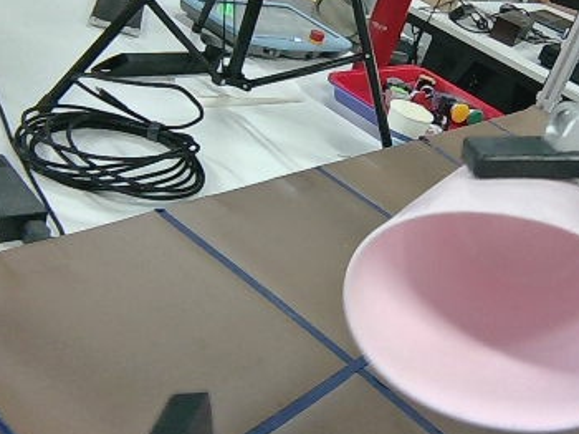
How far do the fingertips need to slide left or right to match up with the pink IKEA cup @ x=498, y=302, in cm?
right by 2.1
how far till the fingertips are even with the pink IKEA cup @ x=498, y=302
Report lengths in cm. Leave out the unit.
9.4
